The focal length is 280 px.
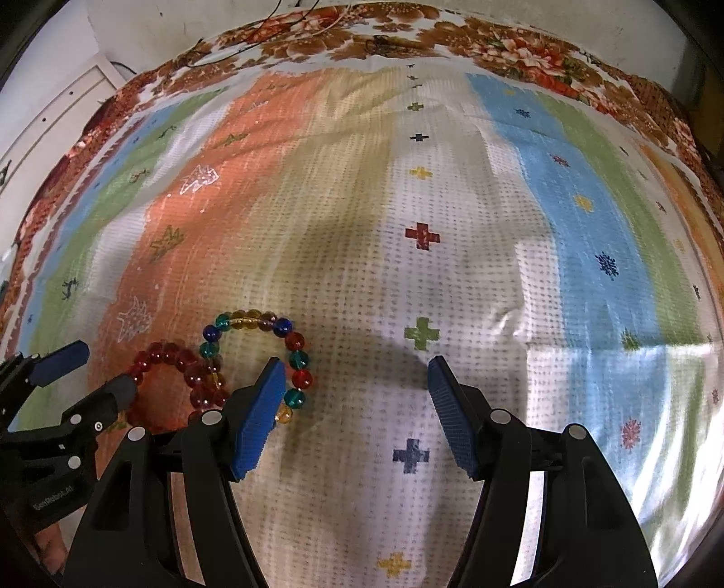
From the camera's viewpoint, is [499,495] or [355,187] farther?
[355,187]

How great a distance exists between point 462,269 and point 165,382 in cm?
18.3

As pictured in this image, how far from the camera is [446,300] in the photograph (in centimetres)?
13.5

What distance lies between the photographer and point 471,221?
15.8 cm

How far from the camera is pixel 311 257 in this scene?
15.5 centimetres

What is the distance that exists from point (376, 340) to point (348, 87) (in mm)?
307

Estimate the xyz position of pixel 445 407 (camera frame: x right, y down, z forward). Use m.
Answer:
(0.031, 0.041, 0.094)

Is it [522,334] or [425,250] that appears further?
[425,250]

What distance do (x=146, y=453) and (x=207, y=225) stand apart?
0.17 meters

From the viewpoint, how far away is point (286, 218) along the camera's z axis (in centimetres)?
17.3

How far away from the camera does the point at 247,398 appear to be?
0.08 m

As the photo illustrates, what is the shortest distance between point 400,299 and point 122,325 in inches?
7.70

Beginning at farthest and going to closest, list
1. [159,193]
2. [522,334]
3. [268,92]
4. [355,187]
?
[268,92]
[159,193]
[355,187]
[522,334]

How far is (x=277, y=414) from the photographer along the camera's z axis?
0.383ft

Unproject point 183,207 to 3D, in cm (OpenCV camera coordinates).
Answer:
(-15.1, -7.5, 19.3)

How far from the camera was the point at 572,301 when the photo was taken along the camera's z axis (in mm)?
129

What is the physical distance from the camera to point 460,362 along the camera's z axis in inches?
4.79

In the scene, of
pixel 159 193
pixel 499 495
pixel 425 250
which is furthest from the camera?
pixel 159 193

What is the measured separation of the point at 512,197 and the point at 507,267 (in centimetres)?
6.2

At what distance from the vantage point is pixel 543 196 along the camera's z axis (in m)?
0.17

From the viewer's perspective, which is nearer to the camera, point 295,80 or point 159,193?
point 159,193

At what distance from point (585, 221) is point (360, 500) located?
0.767 feet

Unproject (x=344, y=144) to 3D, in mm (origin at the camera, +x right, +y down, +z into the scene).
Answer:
(-14, -128, 210)
